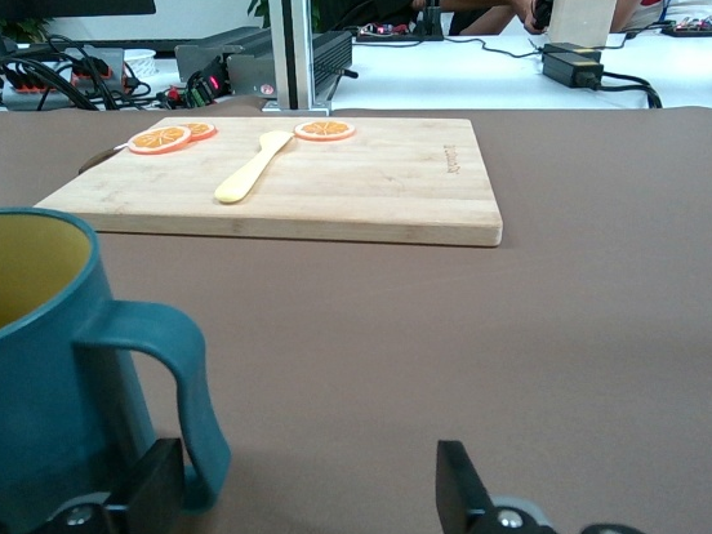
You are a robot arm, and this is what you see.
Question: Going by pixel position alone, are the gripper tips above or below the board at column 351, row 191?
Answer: In the camera image, the gripper tips are below the board at column 351, row 191.

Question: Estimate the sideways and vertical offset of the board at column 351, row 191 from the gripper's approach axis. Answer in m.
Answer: To line the gripper up with the board at column 351, row 191 in its own frame, it should move 0.018 meters right and 0.112 meters up.

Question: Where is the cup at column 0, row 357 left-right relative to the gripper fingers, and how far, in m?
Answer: The lateral shift required before the jaws line up with the cup at column 0, row 357 is 0.064 meters left.

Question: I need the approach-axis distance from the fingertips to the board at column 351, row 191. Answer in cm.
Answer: The board at column 351, row 191 lies ahead of the gripper tips, along the gripper axis, by 21.0 centimeters.

